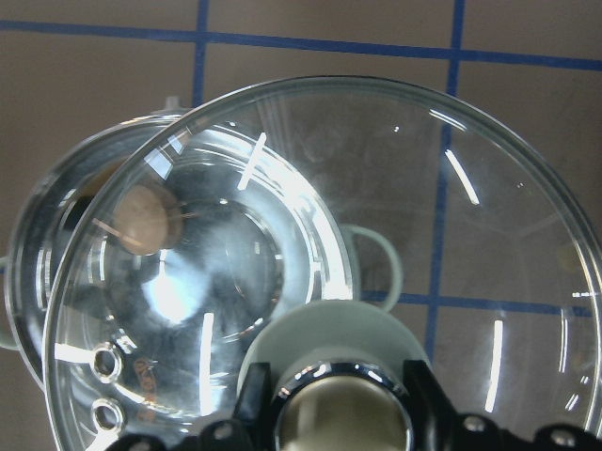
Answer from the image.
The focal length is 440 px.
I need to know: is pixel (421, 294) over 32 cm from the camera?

yes

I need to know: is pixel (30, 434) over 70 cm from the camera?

no

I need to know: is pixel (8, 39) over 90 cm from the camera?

no

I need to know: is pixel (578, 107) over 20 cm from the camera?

yes

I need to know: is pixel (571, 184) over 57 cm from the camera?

no

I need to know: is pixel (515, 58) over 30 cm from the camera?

yes

